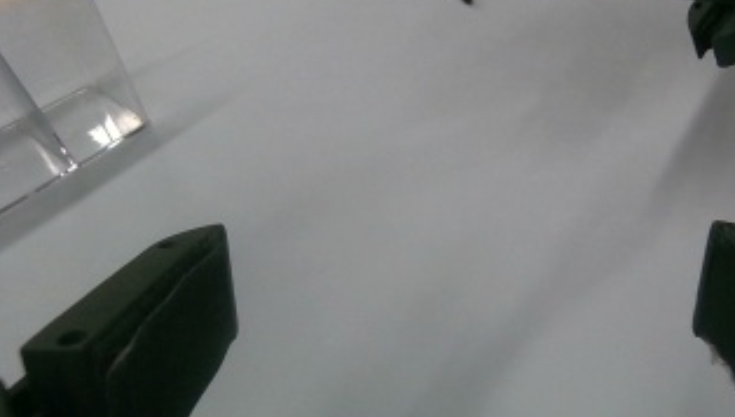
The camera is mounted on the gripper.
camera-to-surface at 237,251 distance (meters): 0.22
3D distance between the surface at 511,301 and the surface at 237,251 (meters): 0.12
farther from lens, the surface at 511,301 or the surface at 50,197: surface at 50,197
